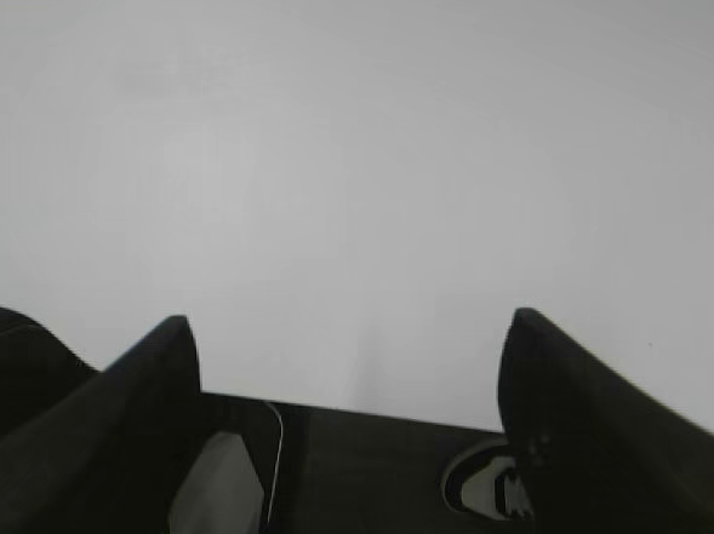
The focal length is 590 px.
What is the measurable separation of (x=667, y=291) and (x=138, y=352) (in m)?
0.252

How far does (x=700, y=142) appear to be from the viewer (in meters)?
0.279

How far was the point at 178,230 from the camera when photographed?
0.273m

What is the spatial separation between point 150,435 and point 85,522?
0.075 feet

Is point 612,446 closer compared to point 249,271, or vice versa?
point 612,446

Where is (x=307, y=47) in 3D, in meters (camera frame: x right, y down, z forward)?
(-0.023, -0.103, 0.275)

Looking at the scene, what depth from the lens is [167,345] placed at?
0.342ft

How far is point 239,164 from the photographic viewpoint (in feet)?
0.898

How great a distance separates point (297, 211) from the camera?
0.274 metres

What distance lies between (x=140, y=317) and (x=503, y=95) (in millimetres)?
197

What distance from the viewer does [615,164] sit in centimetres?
27.8

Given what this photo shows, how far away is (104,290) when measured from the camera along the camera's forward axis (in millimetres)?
271

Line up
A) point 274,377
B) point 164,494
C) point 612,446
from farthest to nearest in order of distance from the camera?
point 274,377, point 164,494, point 612,446

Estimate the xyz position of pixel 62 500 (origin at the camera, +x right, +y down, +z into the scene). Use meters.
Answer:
(-0.033, 0.026, 0.068)

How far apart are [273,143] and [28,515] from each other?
0.748 ft

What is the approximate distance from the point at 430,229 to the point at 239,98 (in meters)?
0.108

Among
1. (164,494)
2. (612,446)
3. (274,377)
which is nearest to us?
(612,446)

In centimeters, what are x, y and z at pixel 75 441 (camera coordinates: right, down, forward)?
(-3.6, 2.2, 7.8)

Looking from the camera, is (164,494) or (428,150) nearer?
(164,494)

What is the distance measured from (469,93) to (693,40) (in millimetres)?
111

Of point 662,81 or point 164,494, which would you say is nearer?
point 164,494

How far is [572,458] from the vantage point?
9.1 centimetres

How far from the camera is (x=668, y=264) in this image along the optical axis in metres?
0.278
